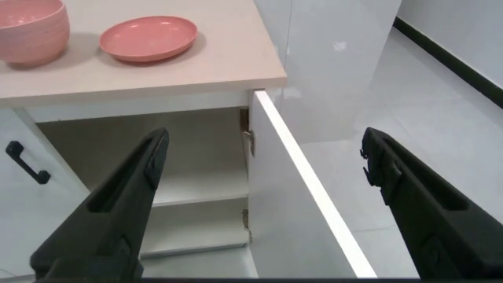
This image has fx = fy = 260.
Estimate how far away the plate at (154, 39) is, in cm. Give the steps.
Real size ≈ 15.9 cm
Edges: (100, 45), (196, 36)
Size in the image = √((196 - 100)² + (45 - 36)²) = 96 px
Distance = focal length · real size / size in the image = 260 · 15.9 / 96 = 43.1 cm
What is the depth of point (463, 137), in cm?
136.9
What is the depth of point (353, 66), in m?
1.081
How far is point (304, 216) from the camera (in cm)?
30.0
